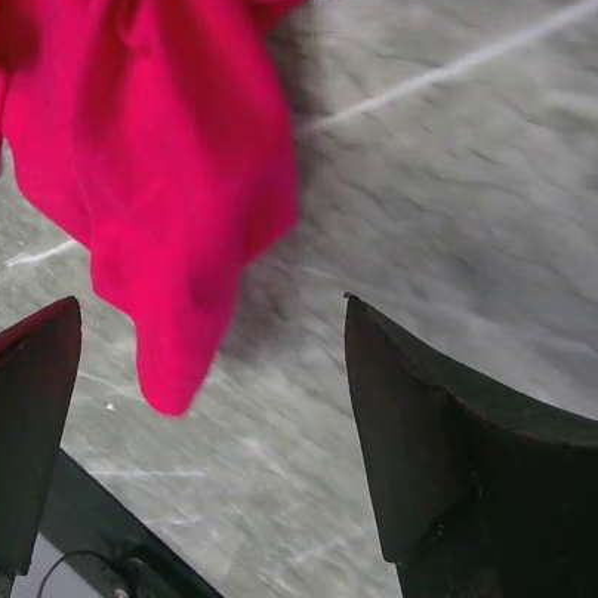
The axial distance from the jaws to the red cloth at (82, 24) is 42 millimetres.
Compared with the jaws, the red cloth at (82, 24) is off to the left.
